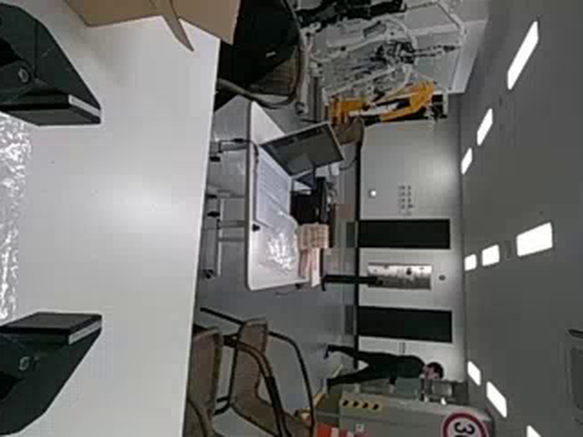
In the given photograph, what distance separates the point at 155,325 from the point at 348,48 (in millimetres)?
4988

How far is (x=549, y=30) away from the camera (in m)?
4.454

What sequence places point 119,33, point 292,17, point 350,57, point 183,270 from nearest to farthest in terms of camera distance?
1. point 119,33
2. point 183,270
3. point 292,17
4. point 350,57

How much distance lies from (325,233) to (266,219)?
0.477m

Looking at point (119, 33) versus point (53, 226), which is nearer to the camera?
point (53, 226)

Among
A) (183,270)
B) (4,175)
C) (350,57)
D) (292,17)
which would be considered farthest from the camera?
(350,57)

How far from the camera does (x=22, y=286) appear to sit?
34.4 cm

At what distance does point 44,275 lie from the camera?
366 mm

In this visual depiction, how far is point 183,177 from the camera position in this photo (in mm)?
611

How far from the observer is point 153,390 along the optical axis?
0.531 meters

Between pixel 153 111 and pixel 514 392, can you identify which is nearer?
pixel 153 111

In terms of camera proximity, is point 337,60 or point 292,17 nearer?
point 292,17

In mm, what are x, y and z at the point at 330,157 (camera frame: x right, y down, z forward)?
(139, -221, 1441)

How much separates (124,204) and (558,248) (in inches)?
186.21

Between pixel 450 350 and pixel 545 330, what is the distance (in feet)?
13.919

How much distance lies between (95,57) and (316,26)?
326.6 cm

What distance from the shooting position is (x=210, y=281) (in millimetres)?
2627

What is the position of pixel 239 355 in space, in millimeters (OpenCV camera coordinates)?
(-229, 602, 1722)

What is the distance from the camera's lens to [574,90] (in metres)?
3.819

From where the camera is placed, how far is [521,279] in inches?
210.49

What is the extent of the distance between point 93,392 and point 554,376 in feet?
16.430

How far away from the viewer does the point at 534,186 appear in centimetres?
484.4

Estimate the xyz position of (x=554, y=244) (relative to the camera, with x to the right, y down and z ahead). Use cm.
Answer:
(276.3, 27.8, 427.5)
